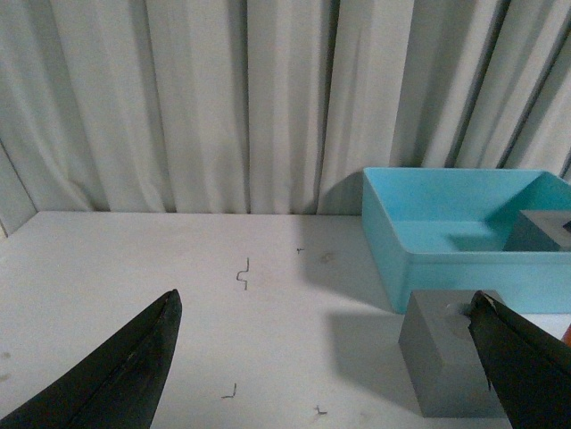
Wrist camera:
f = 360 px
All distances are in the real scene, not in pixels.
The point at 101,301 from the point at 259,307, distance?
20.9 cm.
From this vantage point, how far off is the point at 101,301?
46.6 cm.
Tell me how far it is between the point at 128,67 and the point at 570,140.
69.9 cm.
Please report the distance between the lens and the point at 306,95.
52.8 cm.
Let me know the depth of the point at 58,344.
40.7 cm.
